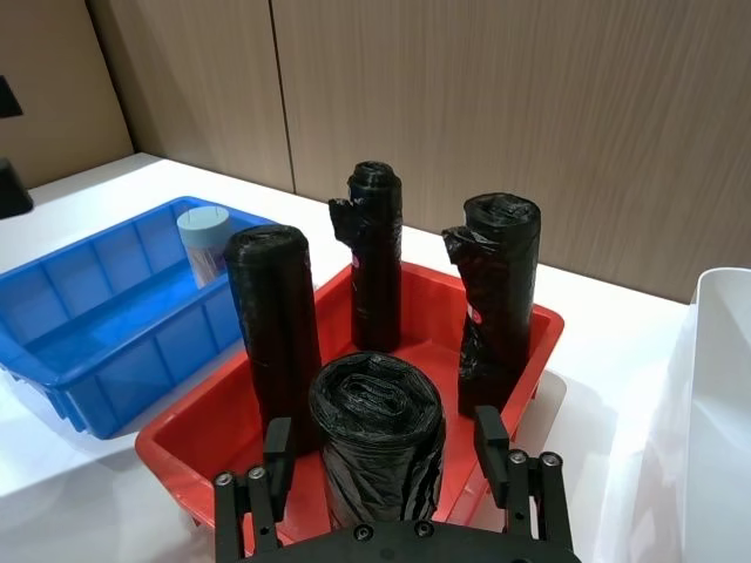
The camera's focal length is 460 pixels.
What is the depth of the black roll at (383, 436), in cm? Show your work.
Actual span ≈ 4.1 cm
Edges: (322, 442), (445, 430)
Span in the image = sqrt((445 - 322)^2 + (442 - 430)^2) = 124 px
Distance from the camera = focal length * actual span / span in the image = 460 * 4.1 / 124 = 15.2 cm
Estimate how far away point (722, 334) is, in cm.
31.9
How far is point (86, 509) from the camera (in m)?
0.297
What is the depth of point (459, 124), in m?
0.501
